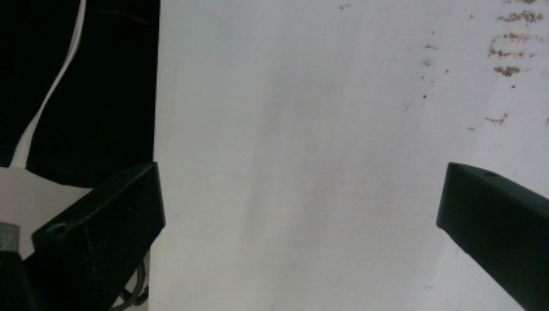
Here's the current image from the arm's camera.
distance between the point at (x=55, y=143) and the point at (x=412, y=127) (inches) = 12.5
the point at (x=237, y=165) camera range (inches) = 8.1
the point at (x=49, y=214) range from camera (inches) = 36.3
